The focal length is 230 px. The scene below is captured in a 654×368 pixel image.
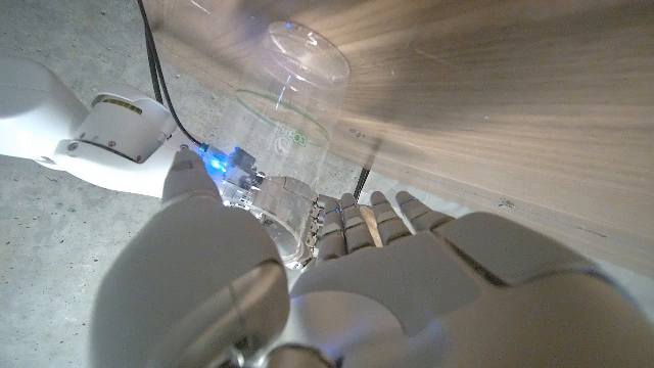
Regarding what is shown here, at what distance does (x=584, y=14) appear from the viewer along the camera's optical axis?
0.06m

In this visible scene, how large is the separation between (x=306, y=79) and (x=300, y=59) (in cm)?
1.1

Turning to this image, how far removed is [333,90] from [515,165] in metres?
0.16

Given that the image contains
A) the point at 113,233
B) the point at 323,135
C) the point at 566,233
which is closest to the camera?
the point at 323,135

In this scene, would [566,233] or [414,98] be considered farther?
[566,233]

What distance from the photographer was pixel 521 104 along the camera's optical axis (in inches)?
4.24

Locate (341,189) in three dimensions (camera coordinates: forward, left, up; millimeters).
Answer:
(1023, -89, 2)

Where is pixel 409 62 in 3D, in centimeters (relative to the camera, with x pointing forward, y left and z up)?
(11.7, -4.5, 6.0)

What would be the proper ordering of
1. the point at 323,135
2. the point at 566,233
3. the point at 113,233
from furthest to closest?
the point at 113,233, the point at 566,233, the point at 323,135

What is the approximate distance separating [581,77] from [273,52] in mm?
143

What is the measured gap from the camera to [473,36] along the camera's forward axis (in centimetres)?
8.3

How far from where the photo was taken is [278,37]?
5.48 inches

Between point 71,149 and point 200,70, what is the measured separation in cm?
31.5

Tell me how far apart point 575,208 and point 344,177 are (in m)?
0.81

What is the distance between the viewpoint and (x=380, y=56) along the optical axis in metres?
0.12

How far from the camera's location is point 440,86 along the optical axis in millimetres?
124

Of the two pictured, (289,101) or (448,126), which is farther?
(448,126)

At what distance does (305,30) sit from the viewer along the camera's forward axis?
5.11 inches

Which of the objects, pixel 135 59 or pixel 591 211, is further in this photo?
pixel 135 59

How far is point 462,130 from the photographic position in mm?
166

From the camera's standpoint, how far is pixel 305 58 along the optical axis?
0.456 ft

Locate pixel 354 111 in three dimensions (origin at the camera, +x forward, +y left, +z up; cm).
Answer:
(24.2, -3.4, 7.6)

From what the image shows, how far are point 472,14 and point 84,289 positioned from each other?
0.95 m
